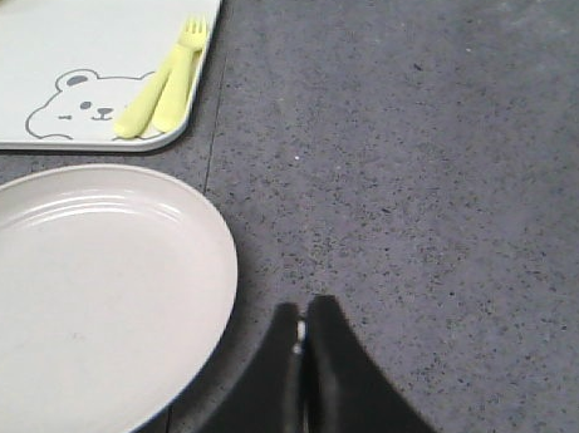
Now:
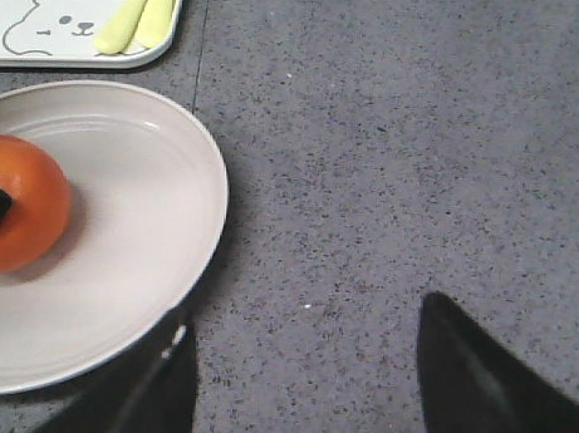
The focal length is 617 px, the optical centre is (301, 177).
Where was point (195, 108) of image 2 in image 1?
[206, 189]
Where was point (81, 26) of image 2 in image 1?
[100, 112]
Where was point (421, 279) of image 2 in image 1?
[426, 360]
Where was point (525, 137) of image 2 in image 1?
[525, 219]
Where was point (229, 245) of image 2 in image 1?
[237, 324]
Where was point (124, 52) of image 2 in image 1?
[141, 136]
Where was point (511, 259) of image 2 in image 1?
[514, 341]
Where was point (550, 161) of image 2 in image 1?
[550, 243]
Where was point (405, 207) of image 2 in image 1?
[409, 288]
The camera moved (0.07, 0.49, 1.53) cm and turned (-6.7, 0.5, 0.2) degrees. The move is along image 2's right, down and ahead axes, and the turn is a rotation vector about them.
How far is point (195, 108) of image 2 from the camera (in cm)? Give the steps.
Match in image 1: (206, 189)
Lens distortion: small
With the camera's turn undone = (206, 189) rotated by (6.7, -0.5, -0.2) degrees = (200, 117)
Shift in y = 117 - 108 = 9 px, too small to triangulate
Estimated depth ≈ 41.0 cm
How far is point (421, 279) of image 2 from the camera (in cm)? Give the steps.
Match in image 1: (426, 360)
Lens distortion: small
With the camera's turn undone = (426, 360) rotated by (6.7, -0.5, -0.2) degrees = (418, 283)
Shift in y = 283 - 279 = 4 px, too small to triangulate
Estimated depth ≈ 32.3 cm
